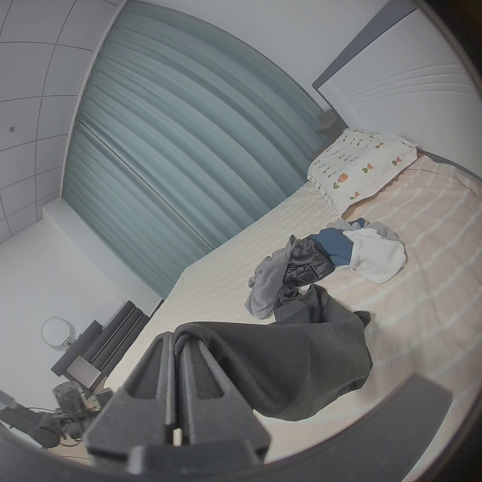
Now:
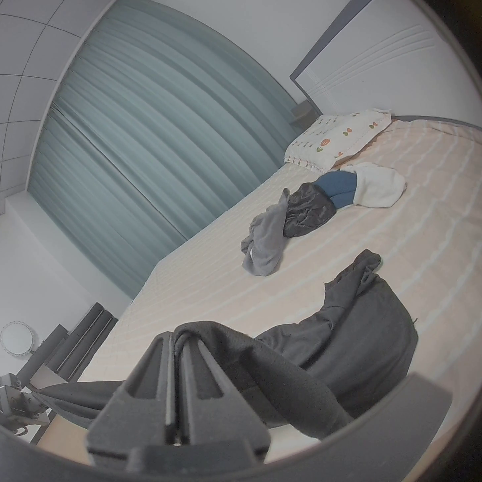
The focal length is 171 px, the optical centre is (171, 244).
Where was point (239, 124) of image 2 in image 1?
[261, 134]
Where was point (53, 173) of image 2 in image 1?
[84, 183]
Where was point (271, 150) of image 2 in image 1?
[295, 160]
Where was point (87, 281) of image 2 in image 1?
[120, 281]
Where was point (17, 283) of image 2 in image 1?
[56, 283]
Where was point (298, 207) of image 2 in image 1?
[298, 261]
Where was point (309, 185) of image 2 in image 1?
[310, 240]
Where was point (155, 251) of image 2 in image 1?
[183, 256]
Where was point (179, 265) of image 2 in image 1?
[201, 279]
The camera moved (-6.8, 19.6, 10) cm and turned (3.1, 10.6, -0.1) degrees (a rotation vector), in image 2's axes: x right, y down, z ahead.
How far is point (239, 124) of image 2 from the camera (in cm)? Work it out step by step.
Same point in image 1: (261, 134)
Lens distortion: too large to triangulate
Depth by eye ≈ 123.3 cm
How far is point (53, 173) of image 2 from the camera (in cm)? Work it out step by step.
Same point in image 1: (84, 183)
Lens distortion: too large to triangulate
Depth by eye ≈ 211.9 cm
